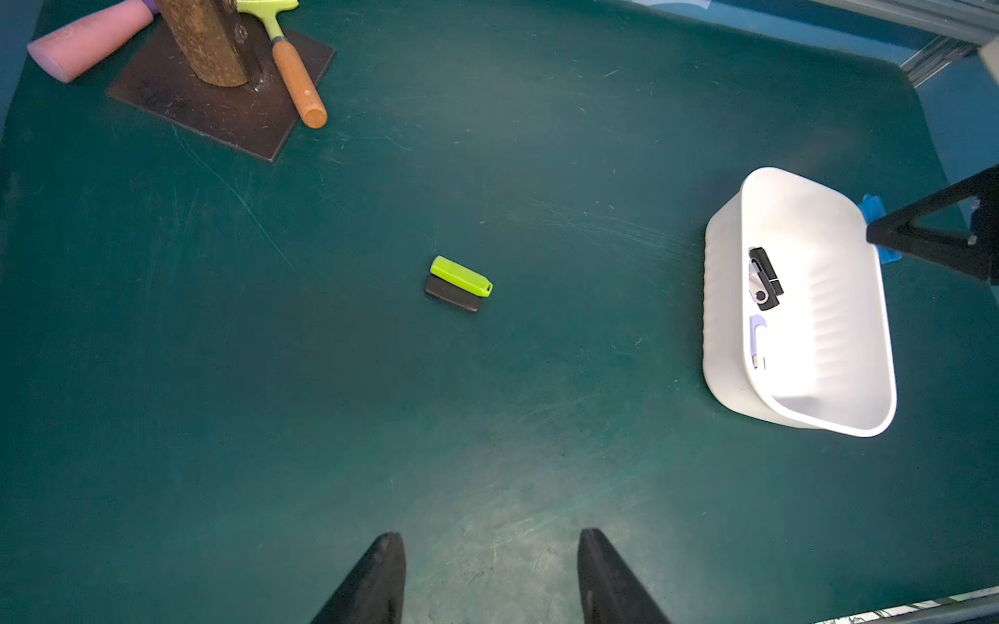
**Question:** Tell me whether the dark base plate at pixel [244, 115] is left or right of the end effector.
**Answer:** left

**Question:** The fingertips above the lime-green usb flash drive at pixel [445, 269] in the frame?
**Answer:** no

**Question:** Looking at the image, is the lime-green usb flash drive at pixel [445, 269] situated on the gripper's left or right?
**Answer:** left

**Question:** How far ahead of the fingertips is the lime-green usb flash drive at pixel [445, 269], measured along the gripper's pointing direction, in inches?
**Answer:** 9.2

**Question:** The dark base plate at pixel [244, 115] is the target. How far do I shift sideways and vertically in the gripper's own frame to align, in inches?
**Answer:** left: 9.0, then up: 4.1

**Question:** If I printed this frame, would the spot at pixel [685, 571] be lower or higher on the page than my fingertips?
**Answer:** lower

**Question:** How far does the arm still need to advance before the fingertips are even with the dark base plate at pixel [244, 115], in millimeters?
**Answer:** 303

